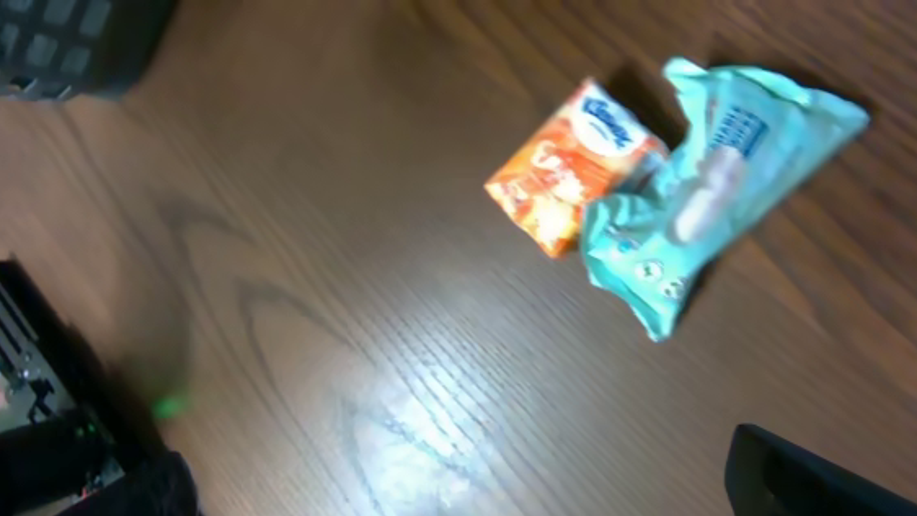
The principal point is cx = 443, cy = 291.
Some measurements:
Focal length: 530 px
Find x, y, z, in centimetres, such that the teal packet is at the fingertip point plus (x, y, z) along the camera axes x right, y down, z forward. (11.1, -9.1, 12.3)
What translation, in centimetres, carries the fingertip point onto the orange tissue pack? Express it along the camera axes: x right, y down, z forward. (5.9, -9.5, 15.3)
